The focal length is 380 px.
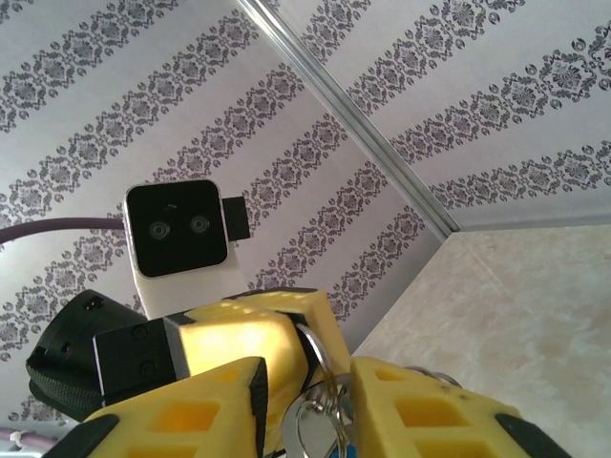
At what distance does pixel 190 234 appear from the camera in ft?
0.574

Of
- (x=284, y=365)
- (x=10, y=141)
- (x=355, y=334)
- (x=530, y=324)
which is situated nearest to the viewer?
(x=284, y=365)

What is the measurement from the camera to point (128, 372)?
0.145 metres

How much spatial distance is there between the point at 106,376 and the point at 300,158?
26.29 inches

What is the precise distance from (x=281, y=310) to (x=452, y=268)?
0.661 m

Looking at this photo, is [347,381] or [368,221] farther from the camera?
[368,221]

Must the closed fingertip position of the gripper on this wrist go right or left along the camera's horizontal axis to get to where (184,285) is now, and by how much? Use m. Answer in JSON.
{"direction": "left", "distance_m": 0.056}

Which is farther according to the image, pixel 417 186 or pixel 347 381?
pixel 417 186

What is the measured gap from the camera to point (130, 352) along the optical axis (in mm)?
148

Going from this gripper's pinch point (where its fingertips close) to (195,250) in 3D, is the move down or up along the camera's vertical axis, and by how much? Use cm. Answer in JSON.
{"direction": "up", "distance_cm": 2.7}

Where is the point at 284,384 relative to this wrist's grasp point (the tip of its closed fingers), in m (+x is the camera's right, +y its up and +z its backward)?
(-0.006, -0.003, -0.001)

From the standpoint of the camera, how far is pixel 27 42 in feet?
2.085

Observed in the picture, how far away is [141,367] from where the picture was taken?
5.80 inches

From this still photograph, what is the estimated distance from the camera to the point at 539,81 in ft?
1.545

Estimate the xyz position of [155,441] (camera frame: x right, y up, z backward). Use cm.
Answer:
(-2.3, -3.3, -5.8)

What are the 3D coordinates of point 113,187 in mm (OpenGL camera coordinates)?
(-344, 81, -667)

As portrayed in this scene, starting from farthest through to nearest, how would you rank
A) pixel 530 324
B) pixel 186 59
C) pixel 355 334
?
pixel 355 334
pixel 186 59
pixel 530 324

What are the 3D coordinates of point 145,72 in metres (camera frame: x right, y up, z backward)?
(-0.296, 0.298, -0.689)

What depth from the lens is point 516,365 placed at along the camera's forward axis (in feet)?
1.450

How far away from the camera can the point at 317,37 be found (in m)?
0.713

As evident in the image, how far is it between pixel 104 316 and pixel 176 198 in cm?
10.1

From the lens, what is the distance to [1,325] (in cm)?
60.9

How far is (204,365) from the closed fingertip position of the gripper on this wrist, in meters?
0.031

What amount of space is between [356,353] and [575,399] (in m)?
0.401

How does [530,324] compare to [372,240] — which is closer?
[530,324]

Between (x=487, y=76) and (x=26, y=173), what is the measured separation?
29.23 inches

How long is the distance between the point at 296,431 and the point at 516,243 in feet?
2.076
